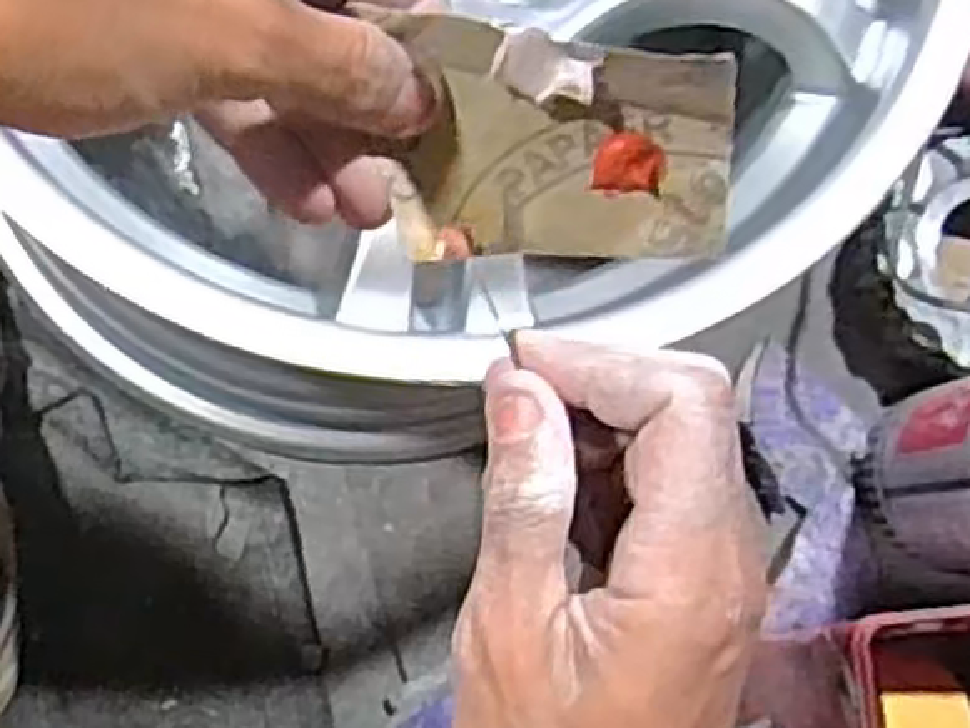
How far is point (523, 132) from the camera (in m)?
0.273
